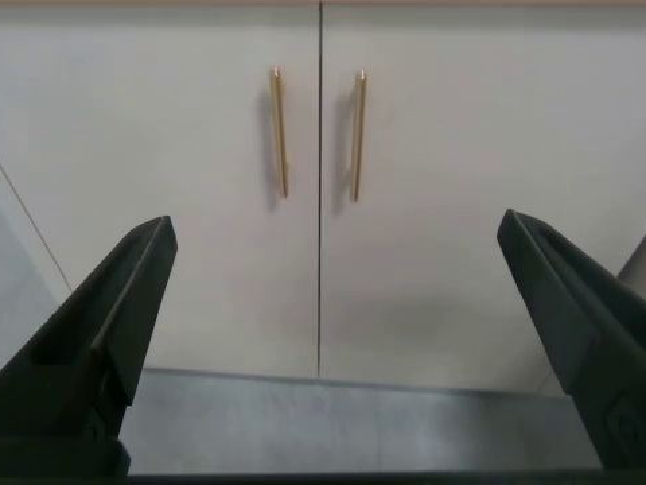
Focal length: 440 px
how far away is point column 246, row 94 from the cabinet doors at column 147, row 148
13.3 cm
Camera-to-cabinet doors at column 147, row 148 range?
46.7 cm
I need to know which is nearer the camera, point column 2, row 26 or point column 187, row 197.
point column 2, row 26
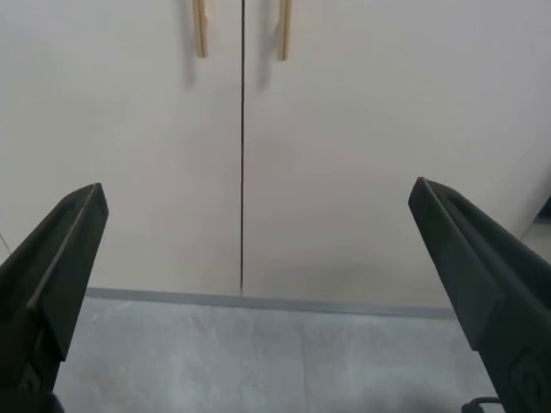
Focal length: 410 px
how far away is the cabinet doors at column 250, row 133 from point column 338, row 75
11.3 cm
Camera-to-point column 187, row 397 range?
65.3 cm
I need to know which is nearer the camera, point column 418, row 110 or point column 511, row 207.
point column 418, row 110
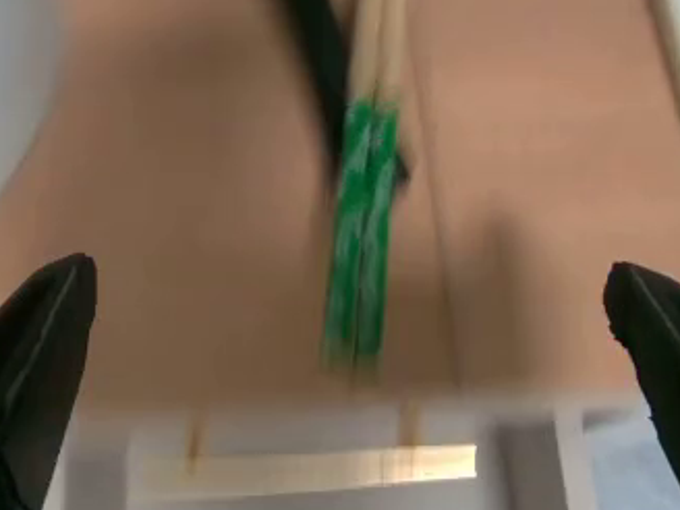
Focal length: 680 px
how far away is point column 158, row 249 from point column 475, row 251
8.7 cm
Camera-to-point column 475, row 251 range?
18.5 cm
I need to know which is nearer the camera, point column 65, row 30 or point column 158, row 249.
point column 158, row 249
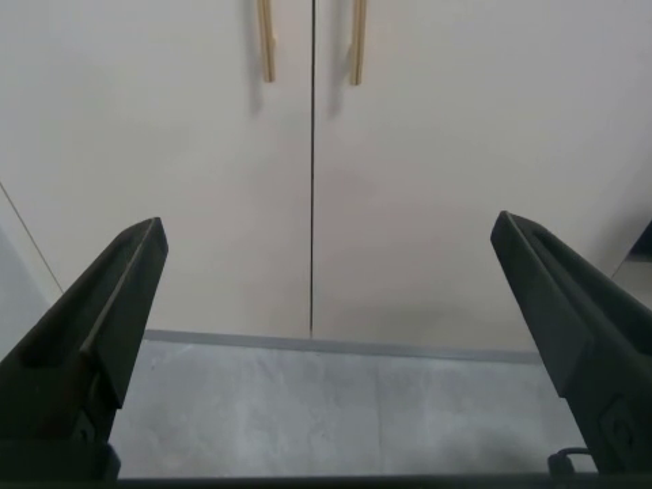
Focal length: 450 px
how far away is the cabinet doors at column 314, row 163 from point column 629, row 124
30.7 cm
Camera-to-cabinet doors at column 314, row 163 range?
47.1 cm
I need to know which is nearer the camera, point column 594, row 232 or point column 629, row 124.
point column 629, row 124
